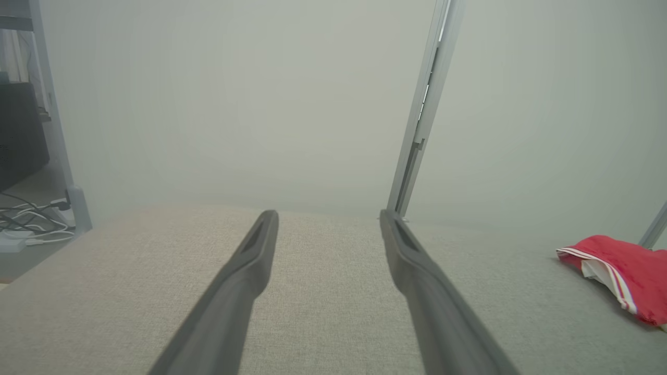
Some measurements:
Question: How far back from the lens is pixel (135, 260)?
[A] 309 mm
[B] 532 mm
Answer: A

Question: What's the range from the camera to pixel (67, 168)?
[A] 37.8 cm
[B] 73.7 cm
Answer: B

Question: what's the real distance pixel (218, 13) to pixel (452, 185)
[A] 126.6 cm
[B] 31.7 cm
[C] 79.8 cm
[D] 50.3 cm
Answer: C

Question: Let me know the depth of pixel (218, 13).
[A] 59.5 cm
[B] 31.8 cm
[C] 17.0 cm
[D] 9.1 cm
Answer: A

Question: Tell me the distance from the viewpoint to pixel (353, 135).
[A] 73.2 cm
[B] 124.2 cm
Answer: A

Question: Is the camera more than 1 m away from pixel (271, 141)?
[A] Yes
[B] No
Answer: B

